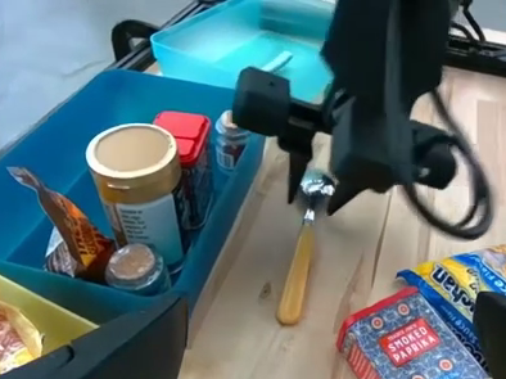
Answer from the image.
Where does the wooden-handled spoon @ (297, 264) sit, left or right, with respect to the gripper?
Left

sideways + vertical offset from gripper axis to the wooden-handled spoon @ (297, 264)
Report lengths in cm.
Left 1.1 centimeters, then down 9.1 centimeters

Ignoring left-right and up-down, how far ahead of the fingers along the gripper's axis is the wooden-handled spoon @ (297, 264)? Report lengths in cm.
23.4 centimeters

